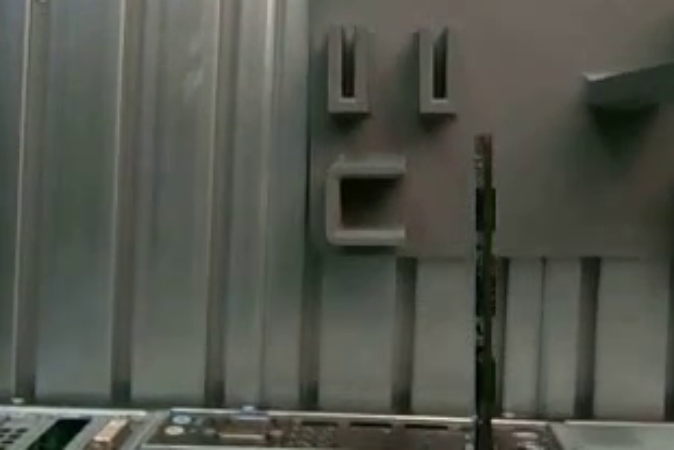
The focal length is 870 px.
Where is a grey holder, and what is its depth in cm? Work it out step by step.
Location: (366, 218)
Endpoints: (365, 157), (365, 246)
Size in the image = 246 - 157 = 89 px
Real size ≈ 3.3 cm
Depth = focal length × real size / size in the image = 870 × 3.3 / 89 = 32.3 cm
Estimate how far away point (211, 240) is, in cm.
36.3
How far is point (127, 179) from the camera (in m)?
0.360
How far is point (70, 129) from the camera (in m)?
0.359
